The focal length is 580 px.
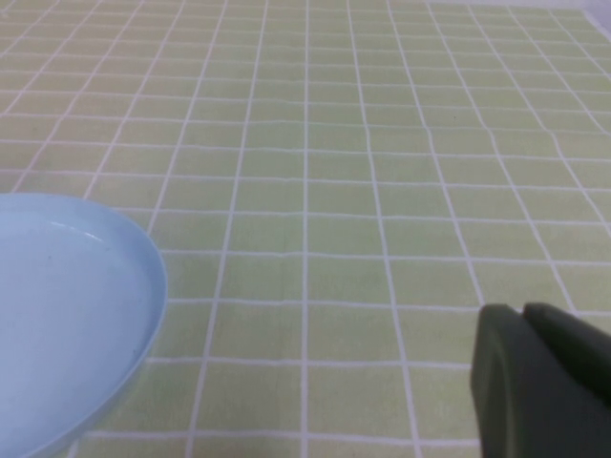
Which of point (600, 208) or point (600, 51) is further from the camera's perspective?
point (600, 51)

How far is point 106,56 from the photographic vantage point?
625 mm

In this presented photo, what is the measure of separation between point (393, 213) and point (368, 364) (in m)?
0.144

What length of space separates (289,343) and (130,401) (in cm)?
9.0

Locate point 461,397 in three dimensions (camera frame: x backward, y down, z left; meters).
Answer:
(-0.305, 0.082, -0.083)

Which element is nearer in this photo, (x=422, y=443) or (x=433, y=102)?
(x=422, y=443)

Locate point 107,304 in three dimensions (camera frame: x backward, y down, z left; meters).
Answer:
(-0.339, 0.037, 0.114)

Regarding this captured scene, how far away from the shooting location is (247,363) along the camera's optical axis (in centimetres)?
31.7

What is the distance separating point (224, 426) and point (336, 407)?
5.7 cm

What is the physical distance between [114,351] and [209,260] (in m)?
0.090

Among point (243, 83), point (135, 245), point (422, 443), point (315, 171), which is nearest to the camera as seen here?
point (422, 443)

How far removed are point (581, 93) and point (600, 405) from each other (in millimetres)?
603

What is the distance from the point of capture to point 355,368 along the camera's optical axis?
0.316m

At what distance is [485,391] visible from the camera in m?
0.113

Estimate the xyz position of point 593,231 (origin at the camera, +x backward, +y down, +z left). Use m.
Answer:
(-0.420, -0.007, -0.208)

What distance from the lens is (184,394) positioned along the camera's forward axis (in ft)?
0.985

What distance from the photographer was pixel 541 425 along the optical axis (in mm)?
73

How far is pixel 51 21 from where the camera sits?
0.700 m

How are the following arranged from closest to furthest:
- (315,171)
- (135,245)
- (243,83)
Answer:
(135,245), (315,171), (243,83)

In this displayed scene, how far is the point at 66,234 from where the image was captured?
380 millimetres

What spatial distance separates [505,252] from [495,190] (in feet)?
0.251

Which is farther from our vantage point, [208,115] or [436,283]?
[208,115]

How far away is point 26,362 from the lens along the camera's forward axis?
309mm
